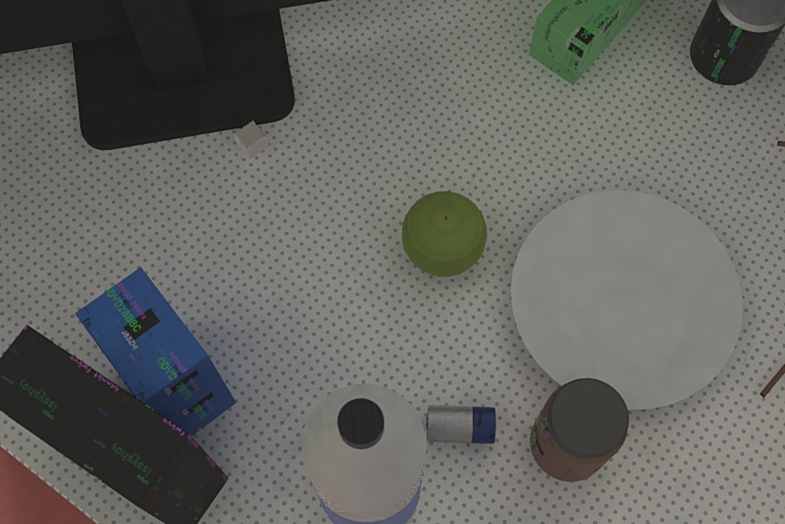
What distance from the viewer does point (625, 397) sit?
3.251ft

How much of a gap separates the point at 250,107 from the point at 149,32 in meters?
0.136

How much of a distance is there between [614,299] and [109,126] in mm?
532

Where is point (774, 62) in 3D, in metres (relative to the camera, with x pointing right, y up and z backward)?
(0.401, 0.209, -1.135)

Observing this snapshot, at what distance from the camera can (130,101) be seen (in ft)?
3.637

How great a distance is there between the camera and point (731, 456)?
0.991 meters

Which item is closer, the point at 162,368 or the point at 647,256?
the point at 162,368

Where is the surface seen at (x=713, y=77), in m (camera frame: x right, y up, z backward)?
(0.330, 0.190, -1.113)

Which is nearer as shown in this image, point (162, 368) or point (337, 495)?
point (337, 495)

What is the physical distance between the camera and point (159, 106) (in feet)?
3.630

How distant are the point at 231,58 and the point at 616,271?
0.449 m

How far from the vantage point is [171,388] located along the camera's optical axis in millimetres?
857

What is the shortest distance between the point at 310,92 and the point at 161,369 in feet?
1.280

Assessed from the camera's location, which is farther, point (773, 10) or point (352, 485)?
point (773, 10)

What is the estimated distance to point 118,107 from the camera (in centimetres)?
110.6

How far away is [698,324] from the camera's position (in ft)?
3.367

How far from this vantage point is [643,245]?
3.473 ft
